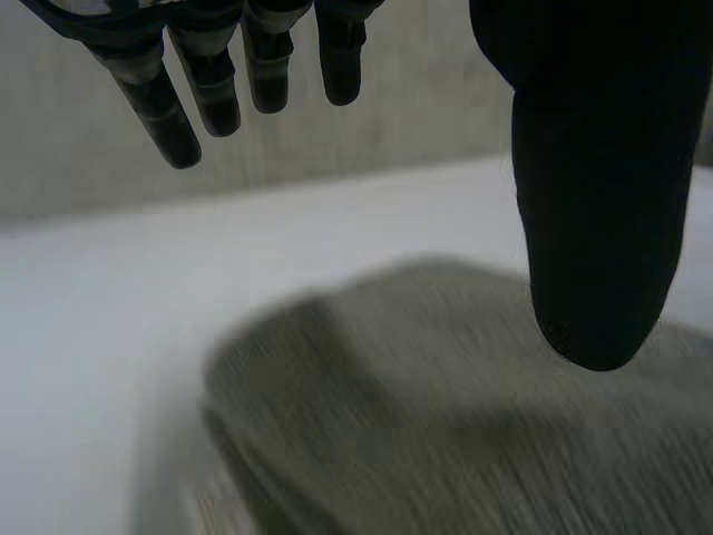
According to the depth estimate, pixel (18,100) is 539 mm from the camera.
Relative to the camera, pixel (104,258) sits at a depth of 535 mm.
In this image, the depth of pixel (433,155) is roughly 784 mm.
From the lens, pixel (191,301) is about 397 mm away.
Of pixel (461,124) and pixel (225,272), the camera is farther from pixel (461,124).
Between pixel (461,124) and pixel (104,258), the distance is 610 mm.
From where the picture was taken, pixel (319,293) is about 381 mm away.
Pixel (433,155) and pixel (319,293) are 493 mm apart.
